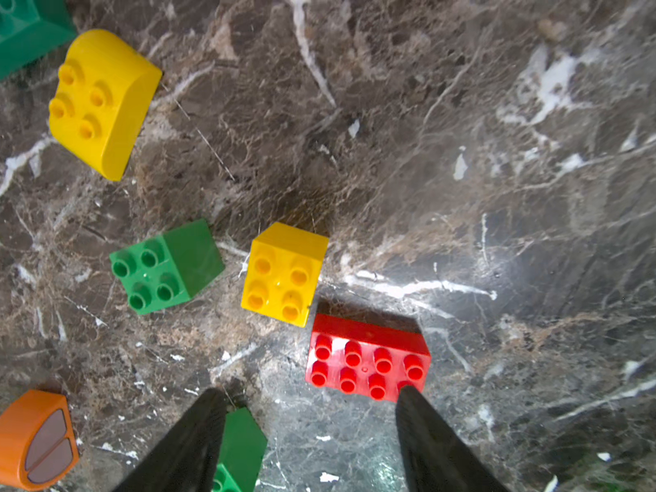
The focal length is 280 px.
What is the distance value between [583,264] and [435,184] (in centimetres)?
8.3

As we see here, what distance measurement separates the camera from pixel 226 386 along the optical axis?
0.19 m

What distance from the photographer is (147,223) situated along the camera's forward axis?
160 mm

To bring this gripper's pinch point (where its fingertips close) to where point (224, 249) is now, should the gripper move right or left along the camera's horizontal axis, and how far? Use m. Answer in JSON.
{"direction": "left", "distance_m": 0.056}

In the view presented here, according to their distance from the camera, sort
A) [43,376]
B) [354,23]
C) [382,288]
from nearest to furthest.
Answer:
[354,23], [382,288], [43,376]

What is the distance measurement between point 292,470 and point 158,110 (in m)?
0.24

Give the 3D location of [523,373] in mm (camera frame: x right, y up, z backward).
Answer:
(111, -68, -166)

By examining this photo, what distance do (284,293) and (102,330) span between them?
0.514 ft

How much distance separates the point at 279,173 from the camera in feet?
0.48

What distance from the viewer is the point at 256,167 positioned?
0.480ft

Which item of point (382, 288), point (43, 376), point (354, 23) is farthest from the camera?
point (43, 376)

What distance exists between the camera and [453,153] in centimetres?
13.8

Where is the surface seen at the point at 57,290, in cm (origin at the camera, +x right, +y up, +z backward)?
(-18.7, -2.9, -17.9)

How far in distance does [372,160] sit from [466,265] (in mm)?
72

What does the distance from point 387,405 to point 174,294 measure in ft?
0.47

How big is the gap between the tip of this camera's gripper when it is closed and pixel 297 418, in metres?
0.11

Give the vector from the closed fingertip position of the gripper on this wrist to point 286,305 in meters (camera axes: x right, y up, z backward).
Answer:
(-0.013, 0.026, -0.025)

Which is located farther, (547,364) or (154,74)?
(547,364)

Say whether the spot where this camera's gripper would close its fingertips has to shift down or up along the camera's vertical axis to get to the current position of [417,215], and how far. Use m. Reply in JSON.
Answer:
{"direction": "up", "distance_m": 0.065}

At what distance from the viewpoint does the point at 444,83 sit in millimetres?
130

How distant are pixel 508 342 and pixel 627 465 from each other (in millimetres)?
107

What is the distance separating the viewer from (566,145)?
13.3cm

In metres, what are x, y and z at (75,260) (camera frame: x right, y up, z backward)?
(-0.167, -0.009, -0.171)

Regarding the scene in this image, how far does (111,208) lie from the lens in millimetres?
159

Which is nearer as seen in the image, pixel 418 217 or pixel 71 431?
pixel 418 217

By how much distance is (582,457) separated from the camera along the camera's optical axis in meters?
0.18
